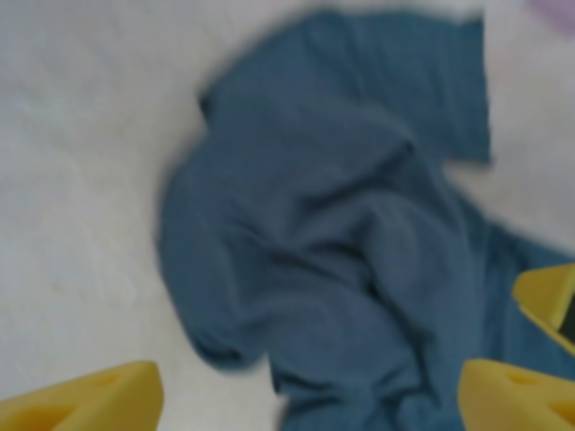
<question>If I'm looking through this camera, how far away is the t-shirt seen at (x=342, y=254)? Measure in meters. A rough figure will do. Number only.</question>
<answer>0.31</answer>
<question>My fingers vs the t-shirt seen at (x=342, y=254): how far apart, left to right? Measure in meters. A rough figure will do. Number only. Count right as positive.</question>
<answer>0.03</answer>
